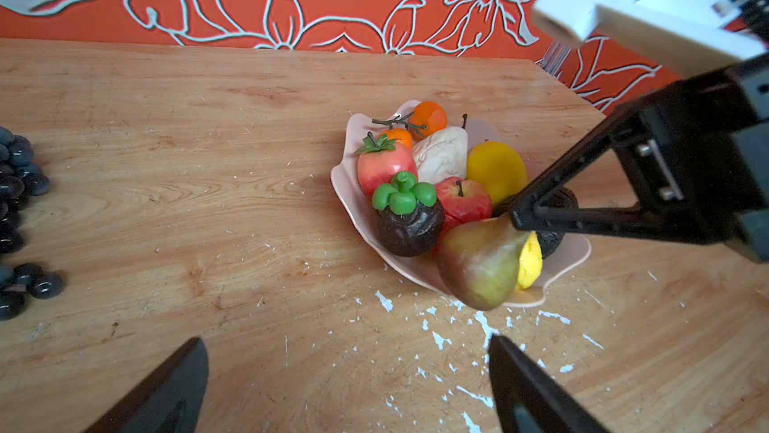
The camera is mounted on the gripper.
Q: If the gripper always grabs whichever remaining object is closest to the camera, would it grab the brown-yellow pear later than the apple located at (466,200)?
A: No
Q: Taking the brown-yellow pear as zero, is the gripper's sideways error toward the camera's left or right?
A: Left
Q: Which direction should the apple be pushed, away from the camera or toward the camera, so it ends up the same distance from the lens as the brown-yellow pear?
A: Toward the camera
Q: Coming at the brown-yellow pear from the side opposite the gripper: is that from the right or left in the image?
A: Right
